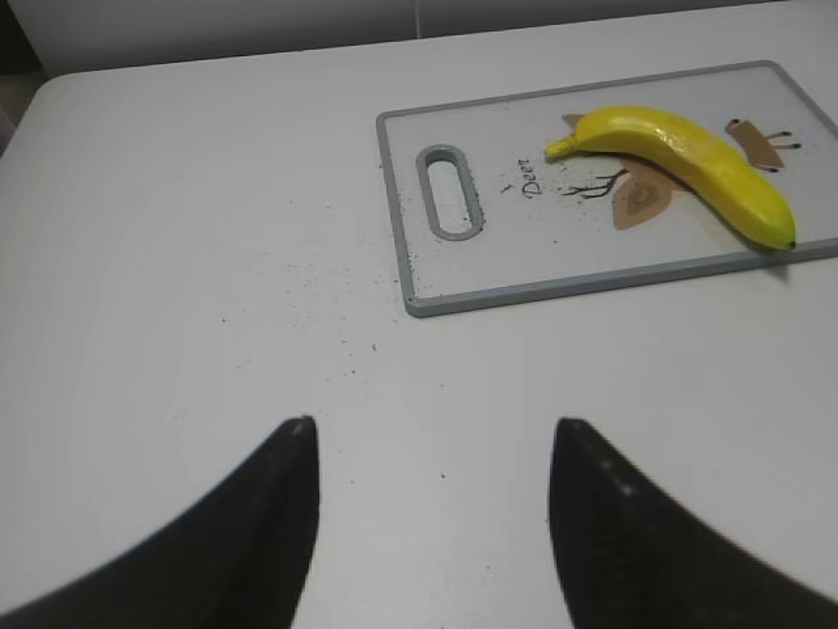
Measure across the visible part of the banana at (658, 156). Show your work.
Actual size ~ 16.1 cm
Endpoints: (576, 124), (788, 207)
Apparent size = sqrt((788 - 576)**2 + (207 - 124)**2) = 228 px
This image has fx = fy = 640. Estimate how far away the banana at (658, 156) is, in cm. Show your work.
Depth = focal length * actual size / apparent size = 640 * 16.1 / 228 = 45.2 cm
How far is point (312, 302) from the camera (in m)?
0.438
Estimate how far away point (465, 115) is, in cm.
55.4
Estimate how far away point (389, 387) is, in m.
0.392
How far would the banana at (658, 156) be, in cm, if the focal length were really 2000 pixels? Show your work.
Depth = focal length * actual size / apparent size = 2000 * 16.1 / 228 = 141.2 cm
